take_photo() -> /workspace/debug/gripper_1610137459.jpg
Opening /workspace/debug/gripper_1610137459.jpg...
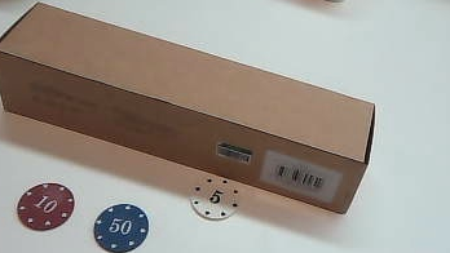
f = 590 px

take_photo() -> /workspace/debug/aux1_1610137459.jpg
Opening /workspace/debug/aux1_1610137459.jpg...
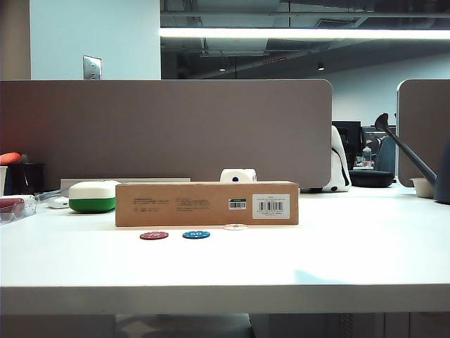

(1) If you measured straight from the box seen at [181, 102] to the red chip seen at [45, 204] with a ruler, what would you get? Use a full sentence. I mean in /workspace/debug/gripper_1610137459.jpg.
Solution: Measured point to point, the box seen at [181, 102] and the red chip seen at [45, 204] are 4.9 inches apart.
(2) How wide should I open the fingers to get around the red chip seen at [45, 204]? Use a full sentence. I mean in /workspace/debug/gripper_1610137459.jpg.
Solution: The width across the red chip seen at [45, 204] works out to 1.5 inches.
